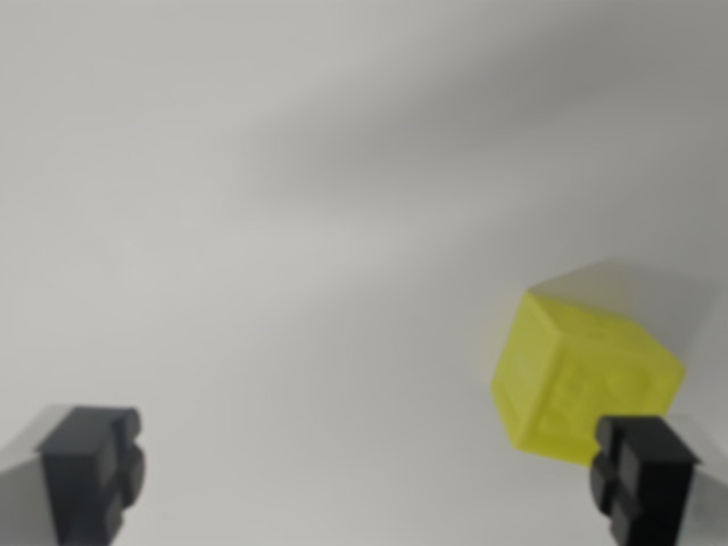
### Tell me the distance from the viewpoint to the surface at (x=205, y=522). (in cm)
Roughly 30.9 centimetres from the viewpoint.

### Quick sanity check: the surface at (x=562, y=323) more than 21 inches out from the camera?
Nope.

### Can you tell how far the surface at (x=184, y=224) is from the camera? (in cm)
The depth is 26.5 centimetres.

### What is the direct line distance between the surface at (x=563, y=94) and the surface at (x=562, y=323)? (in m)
0.097 metres

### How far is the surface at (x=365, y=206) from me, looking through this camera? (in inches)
I'd say 10.3 inches.

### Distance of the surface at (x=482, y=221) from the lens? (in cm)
Its depth is about 26.3 centimetres.

